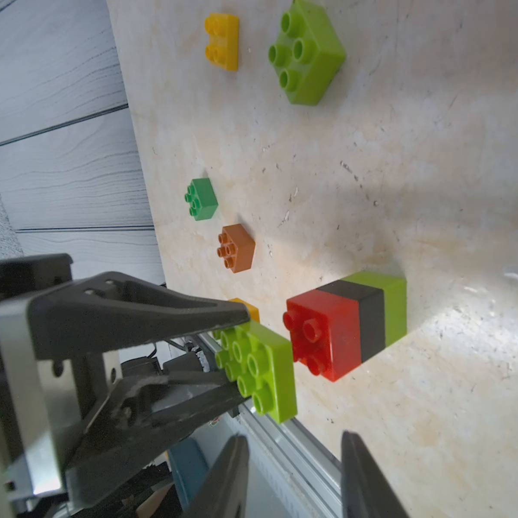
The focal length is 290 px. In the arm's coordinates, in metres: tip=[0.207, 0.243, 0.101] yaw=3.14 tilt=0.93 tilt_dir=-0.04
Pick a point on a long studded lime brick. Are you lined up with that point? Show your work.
Long studded lime brick: at (268, 372)
Spot straight below the gripper: (444, 336)
Gap right in the image ≈ -0.026 m
Gap up in the image ≈ 0.005 m (as if seen from straight overhead; perspective puts the point's pixel below the landing spot)
Image right, in the arm's axes = (cos(yaw), sin(yaw)) = (cos(3.14), sin(3.14)) = (-1.000, 0.002)
Image up, in the arm's axes = (-sin(yaw), cos(yaw)) = (-0.002, -1.000)
Move = gap right * image right + gap up * image up = -0.026 * (-1.000, 0.002) + 0.005 * (-0.002, -1.000) = (0.026, -0.005) m
New position = tip + move = (0.207, 0.243) + (0.026, -0.005) = (0.233, 0.238) m
Length of the move = sqrt(0.026^2 + (-0.005)^2) = 0.026 m
Lined up (within 0.02 m)? 0.026 >= 0.02, so no
